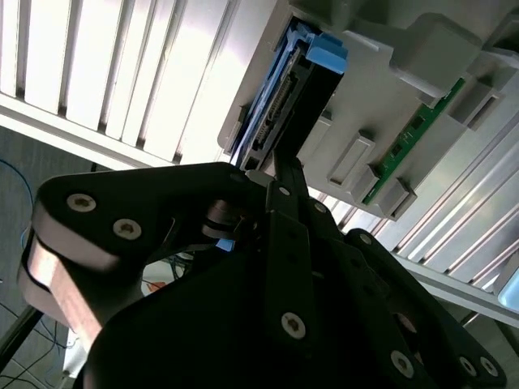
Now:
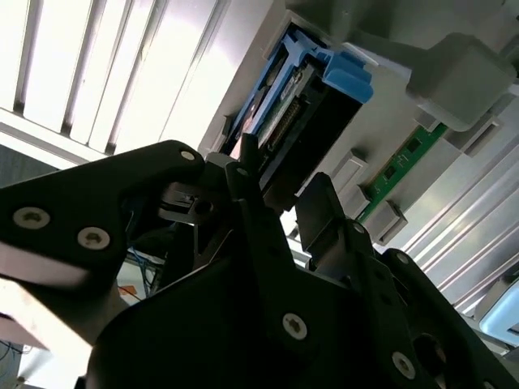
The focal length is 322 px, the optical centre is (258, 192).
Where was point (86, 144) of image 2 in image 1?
[119, 140]
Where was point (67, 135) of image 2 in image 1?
[103, 133]
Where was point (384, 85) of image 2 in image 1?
[386, 68]
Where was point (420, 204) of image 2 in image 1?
[430, 180]
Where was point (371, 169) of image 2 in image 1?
[379, 148]
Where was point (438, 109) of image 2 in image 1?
[417, 79]
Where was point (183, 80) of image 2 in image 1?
[202, 76]
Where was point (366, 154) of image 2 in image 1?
[374, 134]
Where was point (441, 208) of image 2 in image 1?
[452, 183]
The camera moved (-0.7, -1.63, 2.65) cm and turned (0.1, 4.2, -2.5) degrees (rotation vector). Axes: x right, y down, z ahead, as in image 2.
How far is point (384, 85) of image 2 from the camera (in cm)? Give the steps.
Same point in image 1: (386, 68)
Lens distortion: small
Corrected for the turn = (386, 68) rotated by (-0.1, -4.2, 2.5) degrees = (364, 77)
Shift in x = 364 - 384 = -20 px
Pixels from centre = 364 - 258 = 106 px
Depth = (focal length * move right - pixels from centre * move ahead) / shift = (322 * (-0.7) - 106 * 2.65) / (-20) = (-225.4 - 280.9) / (-20) = -506.3 / (-20) = 25.3 cm
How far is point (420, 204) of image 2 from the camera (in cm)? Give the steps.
Same point in image 1: (430, 180)
Lens distortion: small
Corrected for the turn = (430, 180) rotated by (-0.1, -4.2, 2.5) degrees = (401, 188)
Shift in x = 401 - 420 = -19 px
Pixels from centre = 401 - 258 = 143 px
Depth = (focal length * move right - pixels from centre * move ahead) / shift = (322 * (-0.7) - 143 * 2.65) / (-19) = (-225.4 - 378.95) / (-19) = -604.35 / (-19) = 31.8 cm
